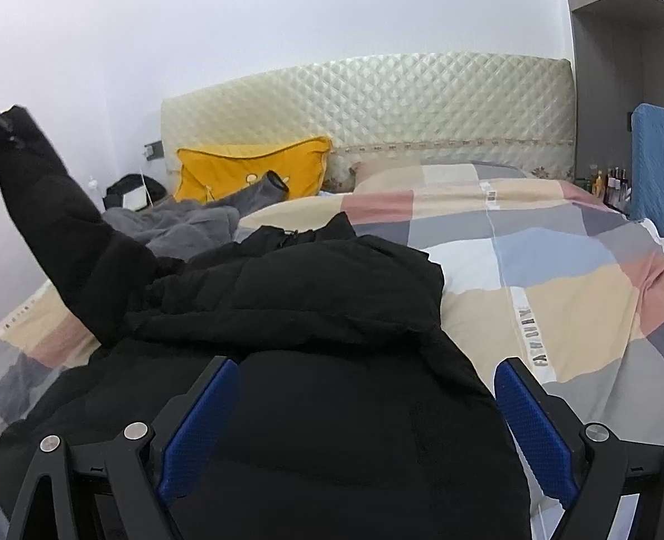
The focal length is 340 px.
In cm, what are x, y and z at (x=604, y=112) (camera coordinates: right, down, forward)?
(107.4, -63.5, 93.9)

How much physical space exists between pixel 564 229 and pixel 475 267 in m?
0.278

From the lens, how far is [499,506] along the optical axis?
0.177 m

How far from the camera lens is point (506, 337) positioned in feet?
1.357

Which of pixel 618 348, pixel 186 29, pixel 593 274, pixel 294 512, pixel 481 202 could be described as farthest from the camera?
pixel 186 29

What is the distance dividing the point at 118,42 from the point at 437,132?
1.690 meters

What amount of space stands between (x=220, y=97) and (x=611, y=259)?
55.92 inches

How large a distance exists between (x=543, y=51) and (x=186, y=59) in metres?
1.537

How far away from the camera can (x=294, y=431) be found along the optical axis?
0.261 metres

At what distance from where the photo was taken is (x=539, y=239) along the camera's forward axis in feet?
1.979

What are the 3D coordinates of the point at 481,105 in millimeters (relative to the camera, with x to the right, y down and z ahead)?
(528, -598, 1053)

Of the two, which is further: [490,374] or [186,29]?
[186,29]

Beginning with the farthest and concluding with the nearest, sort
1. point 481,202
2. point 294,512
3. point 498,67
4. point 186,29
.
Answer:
point 186,29 → point 498,67 → point 481,202 → point 294,512

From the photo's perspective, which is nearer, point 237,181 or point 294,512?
point 294,512

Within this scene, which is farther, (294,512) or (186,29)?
(186,29)

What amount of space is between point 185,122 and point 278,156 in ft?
1.722

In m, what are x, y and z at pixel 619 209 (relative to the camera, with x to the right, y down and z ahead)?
(1.156, -0.244, 1.016)

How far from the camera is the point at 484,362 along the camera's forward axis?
0.381 m

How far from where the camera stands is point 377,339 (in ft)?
1.173

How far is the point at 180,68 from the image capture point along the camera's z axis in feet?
4.188

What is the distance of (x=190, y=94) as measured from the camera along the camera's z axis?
49.24 inches

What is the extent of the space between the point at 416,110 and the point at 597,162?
0.788m

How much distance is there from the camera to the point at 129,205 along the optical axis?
137.5cm
